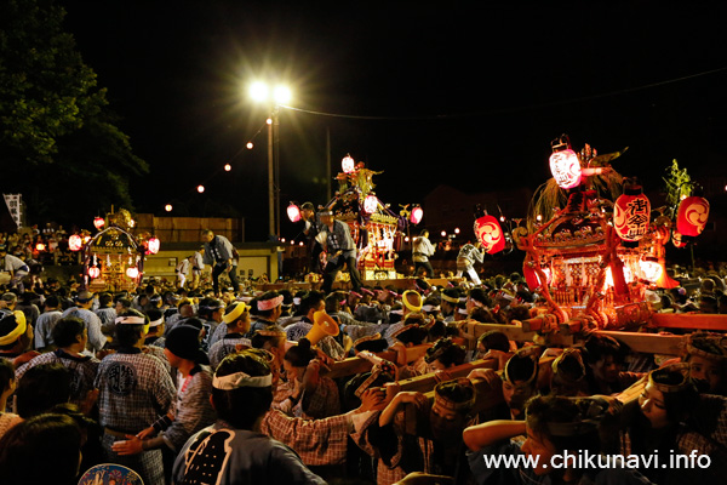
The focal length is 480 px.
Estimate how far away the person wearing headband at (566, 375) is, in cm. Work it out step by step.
Edges: (568, 348), (568, 396)
Real size: about 30.3 cm
Size in the image = 396 - 348 = 48 px
Depth = focal length * real size / size in the image = 480 * 30.3 / 48 = 303.0 cm
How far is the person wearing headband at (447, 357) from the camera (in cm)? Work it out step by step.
Edges: (423, 358), (465, 358)
Real size: about 29.5 cm
Size in the image = 465 - 423 = 42 px
Depth = focal length * real size / size in the image = 480 * 29.5 / 42 = 337.1 cm
